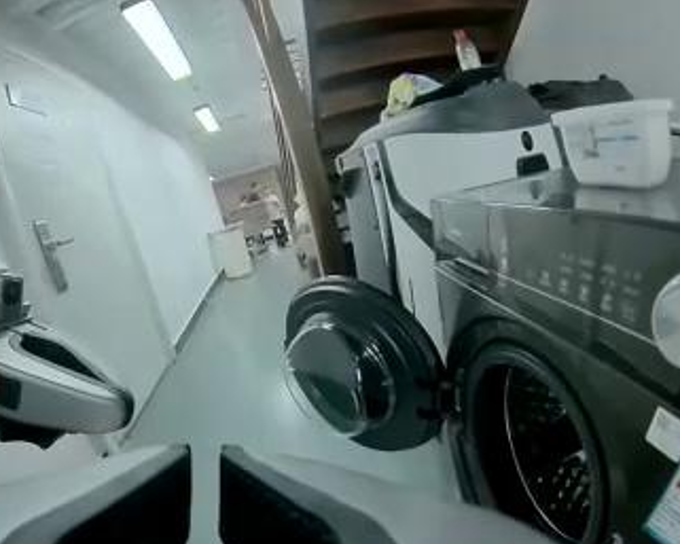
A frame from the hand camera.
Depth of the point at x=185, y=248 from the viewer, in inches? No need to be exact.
The depth is 119 in.
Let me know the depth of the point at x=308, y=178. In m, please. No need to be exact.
Close to 1.89 m.
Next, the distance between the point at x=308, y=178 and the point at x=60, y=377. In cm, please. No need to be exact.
I get 187 cm.
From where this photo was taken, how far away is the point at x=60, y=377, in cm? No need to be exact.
That's 12 cm.
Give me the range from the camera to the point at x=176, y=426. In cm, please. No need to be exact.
About 133 cm.
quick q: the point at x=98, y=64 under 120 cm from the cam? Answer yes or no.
No
